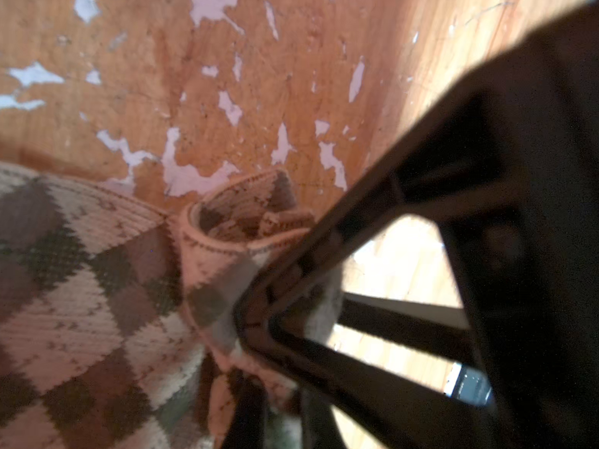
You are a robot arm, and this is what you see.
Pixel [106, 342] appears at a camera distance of 7.9 centimeters.
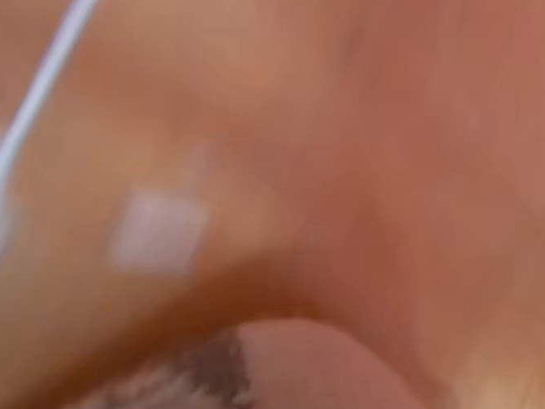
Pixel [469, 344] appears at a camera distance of 11.2 centimeters.
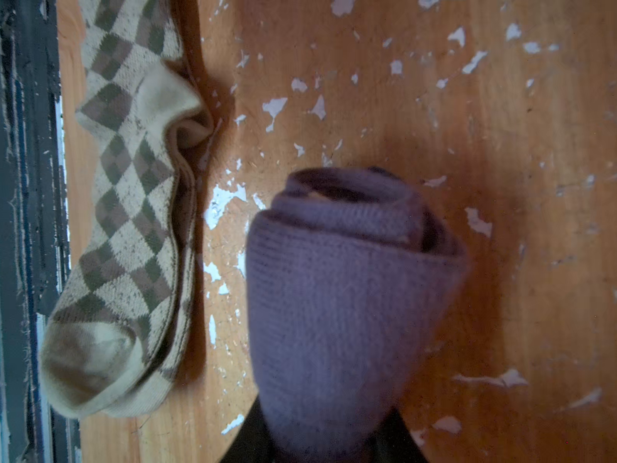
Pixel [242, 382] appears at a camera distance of 13.9 centimeters.
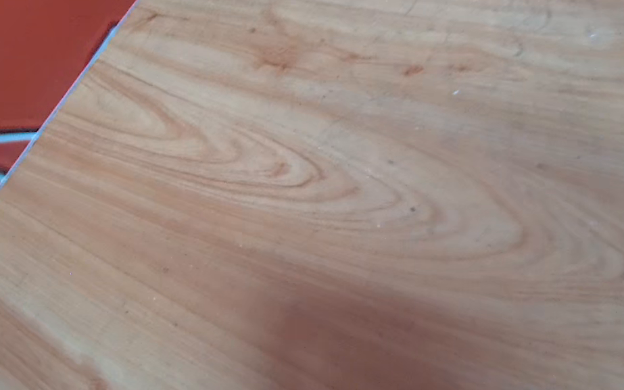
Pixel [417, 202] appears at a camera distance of 19.1 centimeters.
